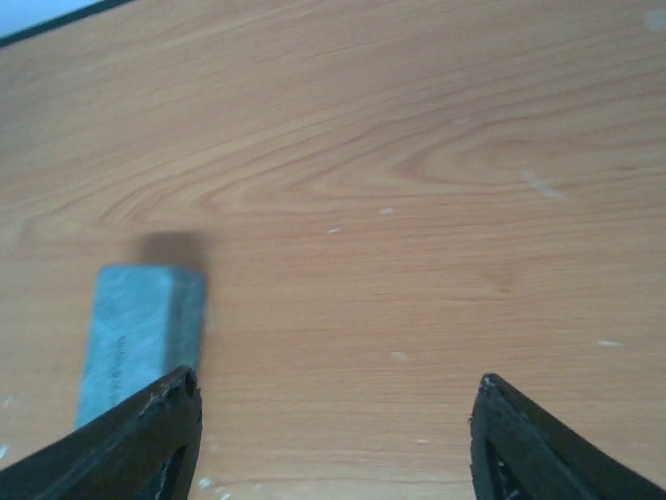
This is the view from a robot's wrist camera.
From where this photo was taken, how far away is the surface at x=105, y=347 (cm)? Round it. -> 26cm.
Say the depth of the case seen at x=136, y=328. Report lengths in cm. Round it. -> 25cm.
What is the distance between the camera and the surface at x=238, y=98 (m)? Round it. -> 0.30m.
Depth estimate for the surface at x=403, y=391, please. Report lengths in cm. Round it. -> 23cm.
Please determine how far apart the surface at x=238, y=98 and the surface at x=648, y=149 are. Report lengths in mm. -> 256mm.
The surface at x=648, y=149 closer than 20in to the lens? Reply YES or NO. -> YES.
